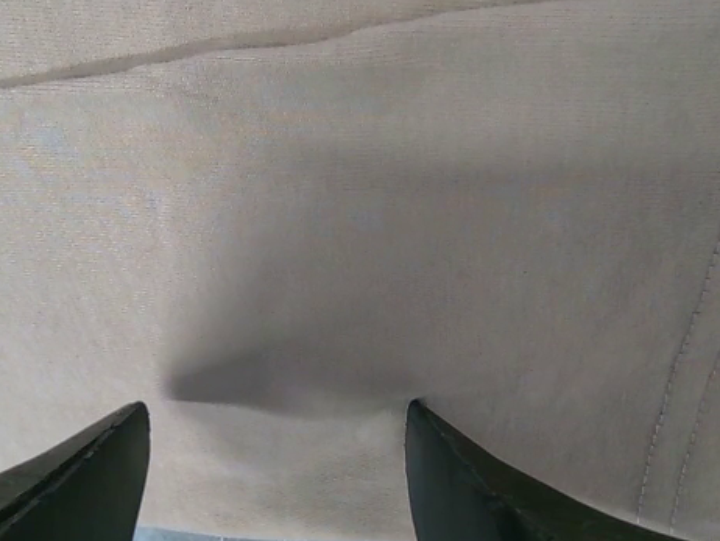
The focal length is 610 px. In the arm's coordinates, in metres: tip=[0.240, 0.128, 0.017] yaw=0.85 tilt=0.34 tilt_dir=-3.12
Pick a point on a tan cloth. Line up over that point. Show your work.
Tan cloth: pixel (306, 214)
Spot straight below the gripper: (281, 400)
Offset right in the picture ≈ 0.006 m
Offset up in the picture ≈ 0.052 m
Picture right, in the arm's axes = (cos(yaw), sin(yaw)) = (cos(0.85), sin(0.85)) = (0.660, 0.751)
Picture up, in the arm's axes = (-sin(yaw), cos(yaw)) = (-0.751, 0.660)
Move = offset right × picture right + offset up × picture up = 0.006 × (0.660, 0.751) + 0.052 × (-0.751, 0.660) = (-0.035, 0.039) m
Target = tip + move = (0.240, 0.128) + (-0.035, 0.039) = (0.205, 0.167) m
Distance to move = √((-0.035)² + 0.039²) = 0.052 m
Lined up already (within 0.02 m)? 0.052 ≥ 0.02, so no
